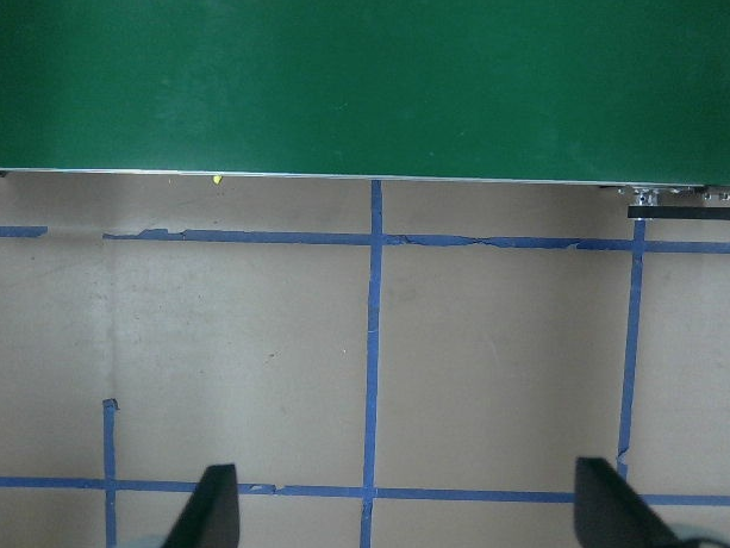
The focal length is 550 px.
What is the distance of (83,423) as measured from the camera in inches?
20.48

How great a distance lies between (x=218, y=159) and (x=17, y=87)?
0.535 ft

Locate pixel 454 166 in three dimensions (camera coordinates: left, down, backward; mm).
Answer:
(-69, -83, -424)

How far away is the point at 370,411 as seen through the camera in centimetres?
51.8

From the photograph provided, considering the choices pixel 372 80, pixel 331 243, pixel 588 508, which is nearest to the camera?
pixel 588 508

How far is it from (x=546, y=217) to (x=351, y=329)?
205 mm

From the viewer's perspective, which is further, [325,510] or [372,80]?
[325,510]

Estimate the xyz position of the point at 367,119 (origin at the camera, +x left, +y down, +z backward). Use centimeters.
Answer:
(-0.2, -11.8, -42.2)

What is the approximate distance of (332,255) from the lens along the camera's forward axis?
0.505 m

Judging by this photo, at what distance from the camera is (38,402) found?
518mm

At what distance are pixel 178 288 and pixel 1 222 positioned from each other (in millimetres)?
172

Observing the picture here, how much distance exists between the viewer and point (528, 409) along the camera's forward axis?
0.517 meters

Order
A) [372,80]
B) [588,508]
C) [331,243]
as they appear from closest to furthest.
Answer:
1. [588,508]
2. [372,80]
3. [331,243]

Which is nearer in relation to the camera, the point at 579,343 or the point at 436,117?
the point at 436,117

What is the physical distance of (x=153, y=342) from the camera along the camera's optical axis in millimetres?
513

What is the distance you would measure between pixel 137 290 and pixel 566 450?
0.428 m

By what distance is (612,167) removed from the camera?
0.423m

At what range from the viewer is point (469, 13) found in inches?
16.41

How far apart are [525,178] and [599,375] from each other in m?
0.214

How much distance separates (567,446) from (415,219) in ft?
0.845

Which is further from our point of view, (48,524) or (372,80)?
(48,524)

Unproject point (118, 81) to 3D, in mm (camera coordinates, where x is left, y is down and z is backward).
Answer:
(188, -147, -419)

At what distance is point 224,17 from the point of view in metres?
0.416
